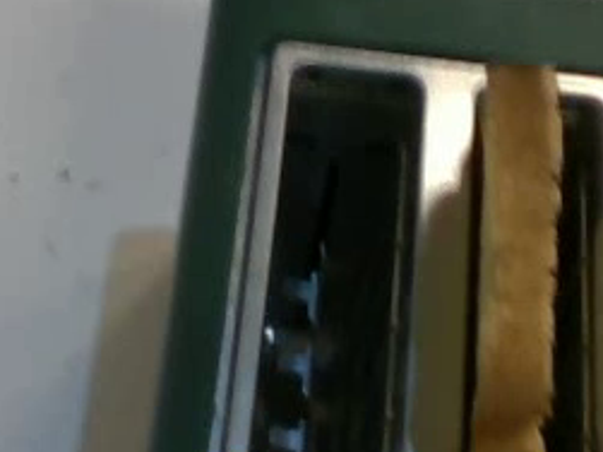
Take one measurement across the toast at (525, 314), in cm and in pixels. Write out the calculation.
Real size ≈ 1.6 cm
Endpoints: (475, 313), (554, 316)
Apparent size = √((554 - 475)² + (316 - 313)²) = 79 px
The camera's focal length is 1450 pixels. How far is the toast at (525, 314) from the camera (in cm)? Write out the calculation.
Distance from the camera = focal length × real size / apparent size = 1450 × 1.6 / 79 = 29.4 cm
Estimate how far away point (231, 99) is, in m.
0.37
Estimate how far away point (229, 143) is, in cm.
36.1
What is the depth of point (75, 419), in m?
0.49
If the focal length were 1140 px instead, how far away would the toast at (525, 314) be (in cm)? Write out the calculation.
Distance from the camera = focal length × real size / apparent size = 1140 × 1.6 / 79 = 23.1 cm
